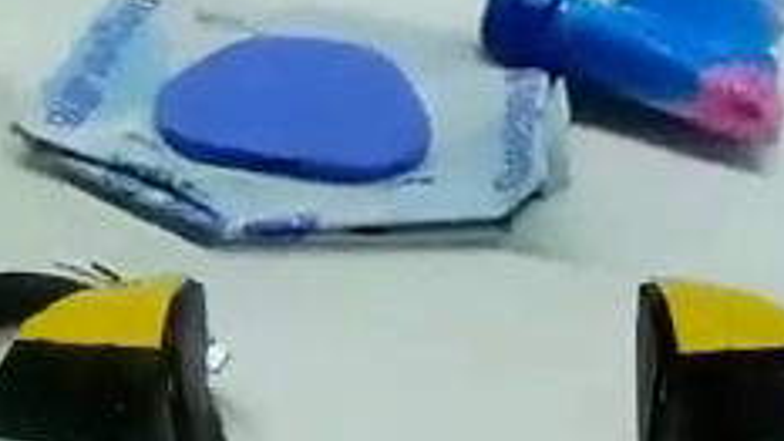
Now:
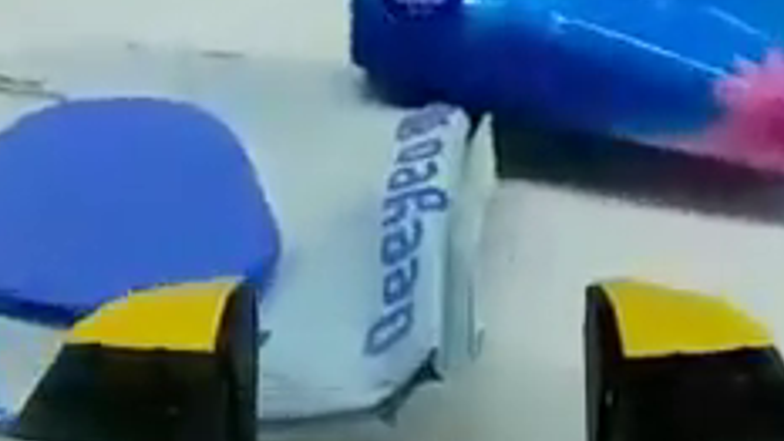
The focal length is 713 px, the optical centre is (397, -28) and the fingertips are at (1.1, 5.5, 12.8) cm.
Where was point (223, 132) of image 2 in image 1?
[394, 68]
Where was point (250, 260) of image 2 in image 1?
[413, 144]
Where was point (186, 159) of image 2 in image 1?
[368, 81]
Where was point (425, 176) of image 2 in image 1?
[530, 102]
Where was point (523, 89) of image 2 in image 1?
[585, 66]
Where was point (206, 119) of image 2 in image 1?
[381, 59]
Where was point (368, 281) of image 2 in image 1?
[494, 154]
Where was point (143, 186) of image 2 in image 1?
[339, 94]
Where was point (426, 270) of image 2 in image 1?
[534, 148]
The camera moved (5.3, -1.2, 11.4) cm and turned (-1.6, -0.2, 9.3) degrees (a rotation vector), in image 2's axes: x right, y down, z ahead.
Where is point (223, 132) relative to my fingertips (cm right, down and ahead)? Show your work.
Match in image 1: (394, 68)
Lens distortion: small
Corrected for the turn = (394, 68) rotated by (1.6, 0.2, -9.3) degrees = (410, 47)
Parallax in x = 410 - 223 = 187 px
Pixels from centre = 410 - 397 = 13 px
Depth = (focal length * move right - pixels from centre * move ahead) / parallax = (713 * 5.3 - 13 * 11.4) / 187 = (3778.9 - 148.2) / 187 = 3630.7 / 187 = 19.4 cm
Right of the camera: about -4.9 cm
Down from the camera: about 4.6 cm
Offset = (right, down, depth) - fingertips = (-4.9, 4.6, 19.4) - (1.1, 5.5, 12.8) = (-6.0, -0.9, 6.6) cm
Between the fingers? no
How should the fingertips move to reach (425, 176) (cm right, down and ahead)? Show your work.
Match in image 1: (530, 102)
Lens distortion: small
Corrected for the turn = (530, 102) rotated by (1.6, 0.2, -9.3) degrees = (550, 58)
Parallax in x = 550 - 425 = 125 px
Pixels from centre = 550 - 397 = 153 px
Depth = (focal length * move right - pixels from centre * move ahead) / parallax = (713 * 5.3 - 153 * 11.4) / 125 = (3778.9 - 1744.2) / 125 = 2034.7 / 125 = 16.3 cm
Right of the camera = (x - centre x) * depth / focal length = (425 - 397) * 16.3 / 713 = 0.6 cm
Down from the camera = (y - centre y) * depth / focal length = (176 - (-28)) * 16.3 / 713 = 4.7 cm
Offset = (right, down, depth) - fingertips = (0.6, 4.7, 16.3) - (1.1, 5.5, 12.8) = (-0.5, -0.8, 3.5) cm
Between the fingers? no
